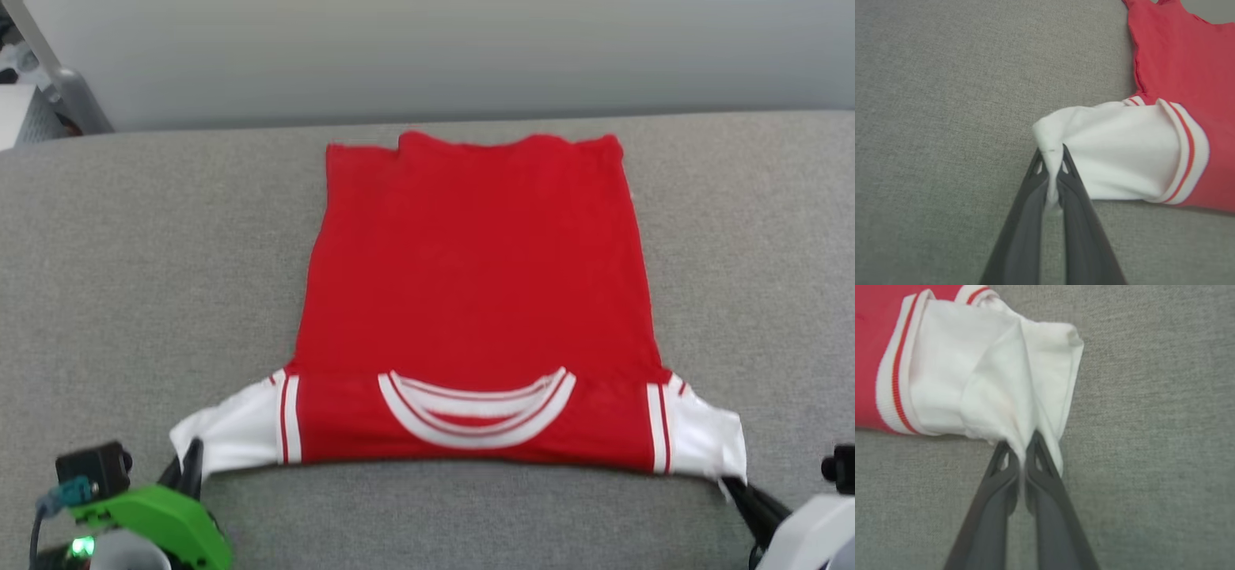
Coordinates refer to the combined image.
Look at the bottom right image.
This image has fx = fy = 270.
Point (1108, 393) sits 11.9 cm from the camera.
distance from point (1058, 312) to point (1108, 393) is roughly 5.0 cm
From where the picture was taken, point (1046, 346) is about 11.5 cm away.
